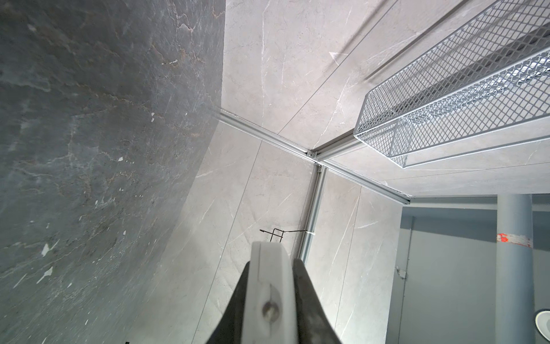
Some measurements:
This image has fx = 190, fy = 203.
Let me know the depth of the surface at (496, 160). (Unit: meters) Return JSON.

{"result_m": 0.480}

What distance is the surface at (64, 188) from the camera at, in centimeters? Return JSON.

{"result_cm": 12.7}

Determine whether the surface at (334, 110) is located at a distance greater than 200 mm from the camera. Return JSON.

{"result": true}

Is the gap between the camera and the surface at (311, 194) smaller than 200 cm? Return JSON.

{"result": true}

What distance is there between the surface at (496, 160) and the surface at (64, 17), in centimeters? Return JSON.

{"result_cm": 76.3}

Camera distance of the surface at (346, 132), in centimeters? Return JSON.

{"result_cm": 59.6}

